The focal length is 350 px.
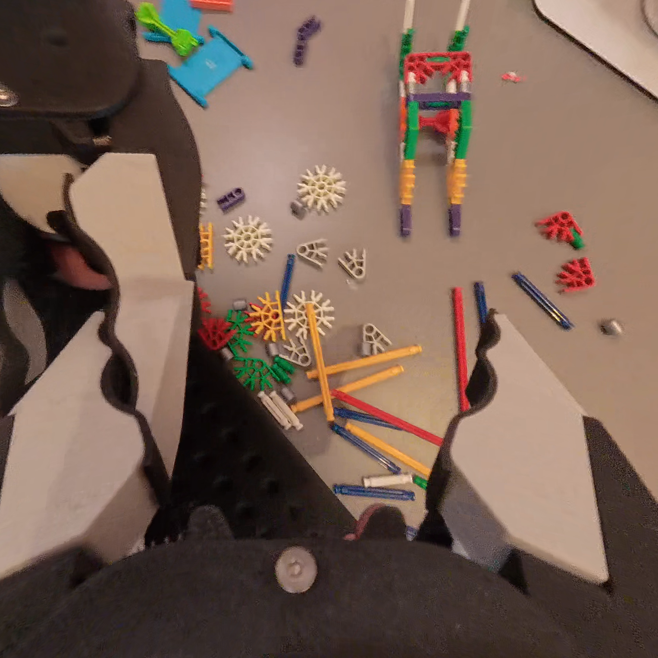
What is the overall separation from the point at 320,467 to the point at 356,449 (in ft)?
0.095

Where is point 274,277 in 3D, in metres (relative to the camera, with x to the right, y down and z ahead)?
(-0.045, -0.041, 0.272)

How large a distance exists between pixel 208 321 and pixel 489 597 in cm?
23.8

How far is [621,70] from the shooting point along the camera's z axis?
0.308 meters

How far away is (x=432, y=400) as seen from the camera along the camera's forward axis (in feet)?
0.858

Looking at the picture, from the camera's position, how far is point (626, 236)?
288 mm

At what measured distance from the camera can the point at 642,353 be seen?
27.4 centimetres

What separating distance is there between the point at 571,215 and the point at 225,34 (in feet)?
1.095

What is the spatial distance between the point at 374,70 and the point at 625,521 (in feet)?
1.156

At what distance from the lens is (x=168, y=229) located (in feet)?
0.331

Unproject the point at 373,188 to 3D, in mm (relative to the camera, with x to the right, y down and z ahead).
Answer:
(34, -115, 288)

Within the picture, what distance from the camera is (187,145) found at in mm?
107

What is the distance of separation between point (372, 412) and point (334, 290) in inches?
3.76

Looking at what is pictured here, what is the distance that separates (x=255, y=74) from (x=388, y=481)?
0.350 m

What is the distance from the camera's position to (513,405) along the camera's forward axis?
0.283 ft

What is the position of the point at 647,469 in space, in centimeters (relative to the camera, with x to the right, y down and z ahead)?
(21.7, 9.7, 26.0)

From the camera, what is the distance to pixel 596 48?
311 mm

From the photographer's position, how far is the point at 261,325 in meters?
0.253
